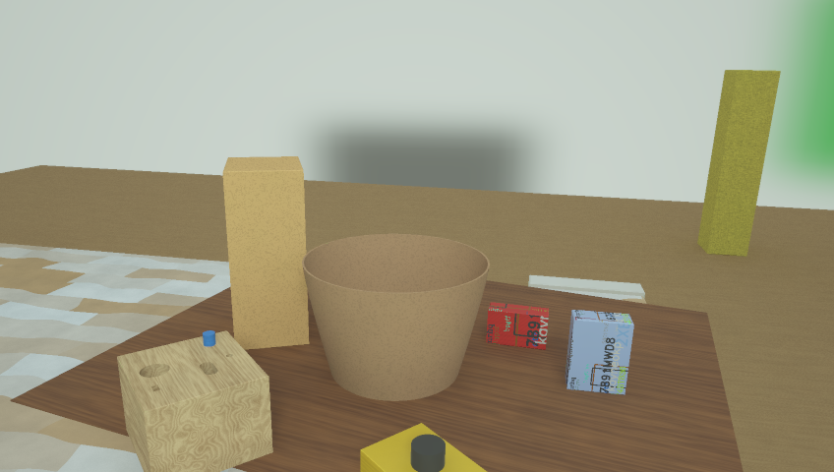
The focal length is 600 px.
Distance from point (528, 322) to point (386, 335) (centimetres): 18.7
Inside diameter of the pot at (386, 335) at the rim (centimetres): 16.4
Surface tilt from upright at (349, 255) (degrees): 10
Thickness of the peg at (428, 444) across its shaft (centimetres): 2.3
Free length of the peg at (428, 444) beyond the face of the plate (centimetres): 1.4
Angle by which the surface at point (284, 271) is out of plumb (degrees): 0
